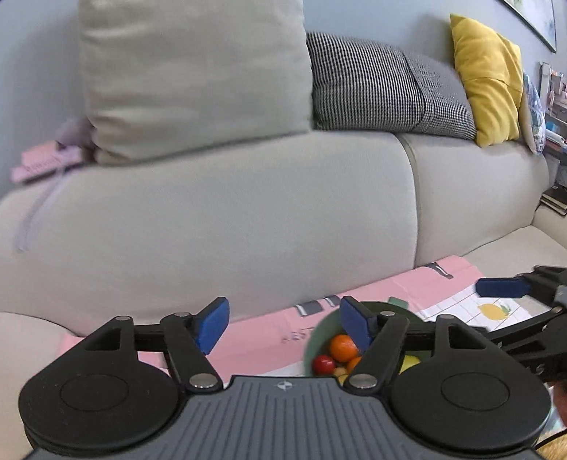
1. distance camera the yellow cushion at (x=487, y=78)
~519 mm.
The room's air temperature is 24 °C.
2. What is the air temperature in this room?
The air temperature in the room is 24 °C.
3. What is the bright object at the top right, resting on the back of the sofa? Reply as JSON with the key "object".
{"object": "yellow cushion"}
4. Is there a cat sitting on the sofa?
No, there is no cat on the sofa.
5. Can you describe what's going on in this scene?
A pale sofa with several cushions along its back stands against a blue-grey wall. In front of it is a surface with a pink patterned covering and a dark green bowl holding colourful round items that look like fruit. Black gripper parts with blue pads fill the bottom of the view, and another similar black device reaches in from the right.
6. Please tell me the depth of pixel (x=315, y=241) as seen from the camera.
~478 mm.
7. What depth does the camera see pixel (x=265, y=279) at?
~464 mm.
